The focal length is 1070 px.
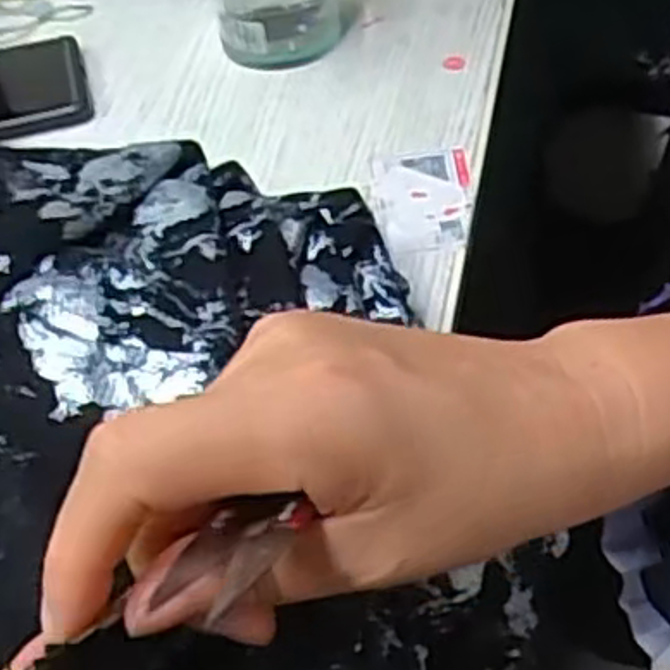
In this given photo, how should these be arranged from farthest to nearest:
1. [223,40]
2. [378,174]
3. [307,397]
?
[223,40], [378,174], [307,397]

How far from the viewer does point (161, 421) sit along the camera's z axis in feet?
0.663

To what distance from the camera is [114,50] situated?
608 mm

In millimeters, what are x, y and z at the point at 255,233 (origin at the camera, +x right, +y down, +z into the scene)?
(-29, -37, 400)

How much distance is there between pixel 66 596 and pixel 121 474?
2.9 centimetres

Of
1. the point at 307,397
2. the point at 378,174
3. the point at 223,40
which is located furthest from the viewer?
the point at 223,40

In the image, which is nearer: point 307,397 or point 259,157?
point 307,397

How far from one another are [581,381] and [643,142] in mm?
994

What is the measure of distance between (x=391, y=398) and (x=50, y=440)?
11.9cm

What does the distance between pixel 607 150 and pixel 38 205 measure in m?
0.877

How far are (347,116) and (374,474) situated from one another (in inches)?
14.68

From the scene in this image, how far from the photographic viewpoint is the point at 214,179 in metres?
0.418

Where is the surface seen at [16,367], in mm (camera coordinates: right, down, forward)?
(-92, 10, 311)

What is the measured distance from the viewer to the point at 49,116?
1.836 ft

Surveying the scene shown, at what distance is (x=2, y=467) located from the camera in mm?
256

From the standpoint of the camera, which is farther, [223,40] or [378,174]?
[223,40]

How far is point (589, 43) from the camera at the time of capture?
1.380m

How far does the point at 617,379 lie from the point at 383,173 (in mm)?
288

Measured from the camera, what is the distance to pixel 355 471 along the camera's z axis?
21.0 centimetres

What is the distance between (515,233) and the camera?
1.073 m

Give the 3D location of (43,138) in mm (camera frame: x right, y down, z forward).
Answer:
(-148, -99, 558)

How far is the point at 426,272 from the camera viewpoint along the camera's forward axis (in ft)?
1.560
